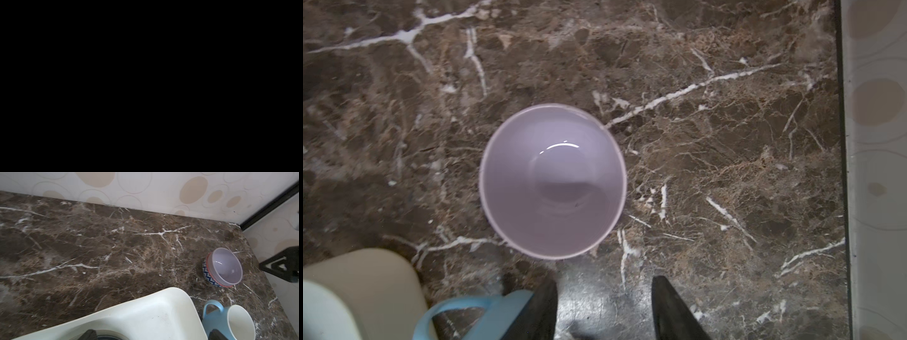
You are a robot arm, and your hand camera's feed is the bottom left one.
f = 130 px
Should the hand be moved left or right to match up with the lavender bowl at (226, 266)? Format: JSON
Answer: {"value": "right"}
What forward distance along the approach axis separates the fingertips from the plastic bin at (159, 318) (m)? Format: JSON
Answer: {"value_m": 0.181}
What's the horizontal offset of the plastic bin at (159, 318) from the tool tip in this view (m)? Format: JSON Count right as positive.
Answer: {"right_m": 0.020}
